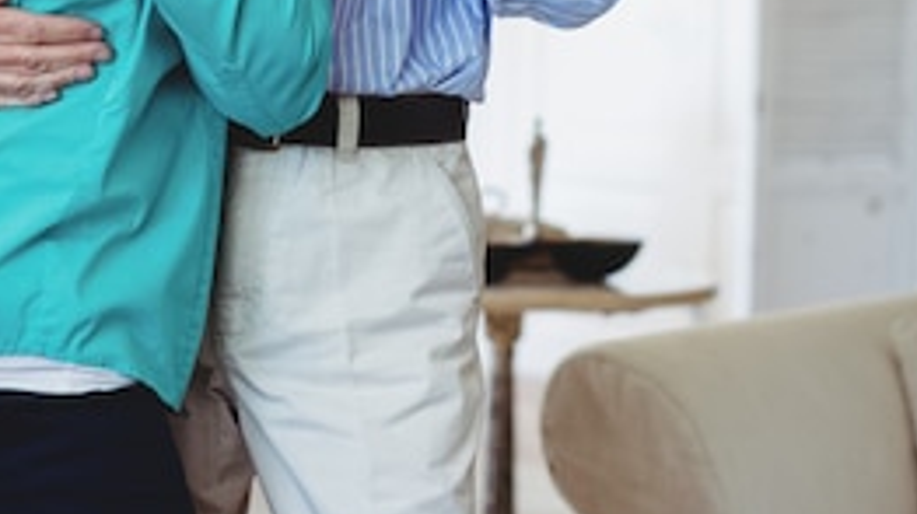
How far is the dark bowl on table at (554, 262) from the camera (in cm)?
394.7
